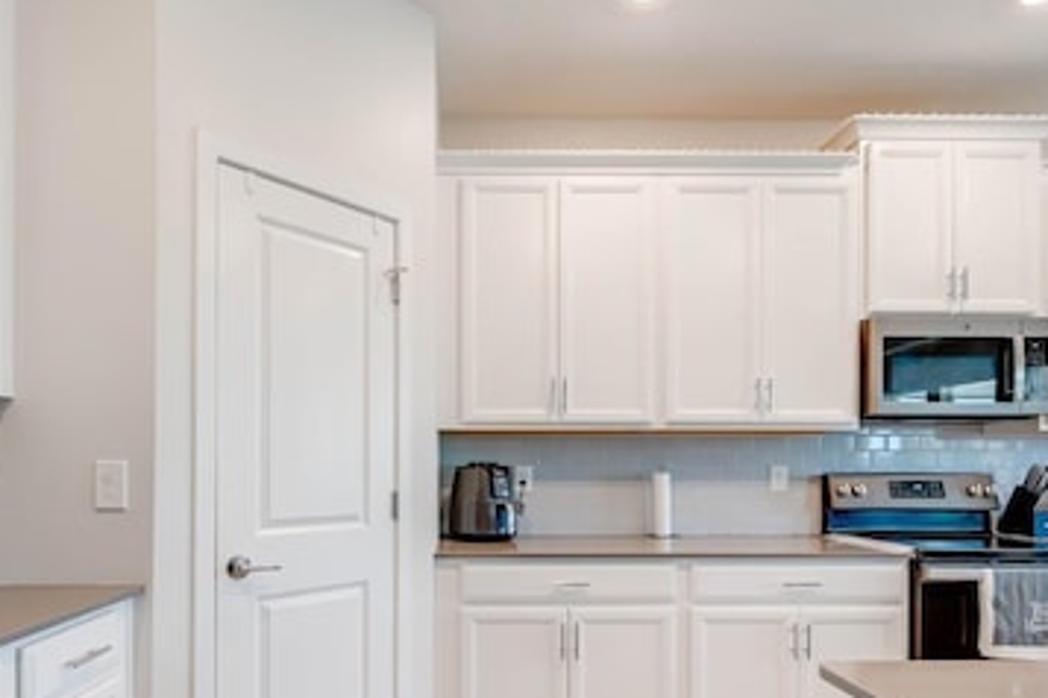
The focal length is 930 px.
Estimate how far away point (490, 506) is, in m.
3.703
